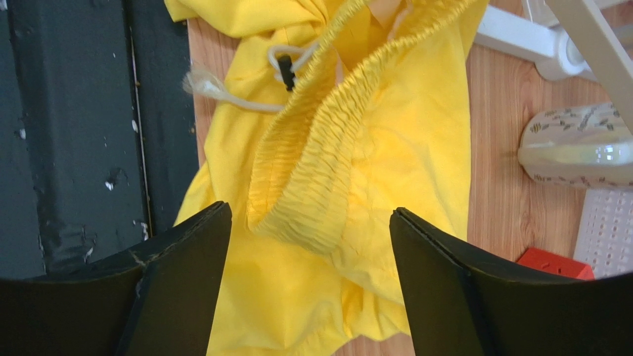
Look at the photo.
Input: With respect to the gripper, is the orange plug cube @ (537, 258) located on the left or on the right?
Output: Right.
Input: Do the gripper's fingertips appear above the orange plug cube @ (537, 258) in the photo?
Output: Yes.
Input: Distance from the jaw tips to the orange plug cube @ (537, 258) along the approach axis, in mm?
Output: Approx. 77 mm.
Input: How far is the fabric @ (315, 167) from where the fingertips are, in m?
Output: Approx. 0.045 m.
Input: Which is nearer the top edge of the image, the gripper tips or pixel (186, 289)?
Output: The gripper tips.
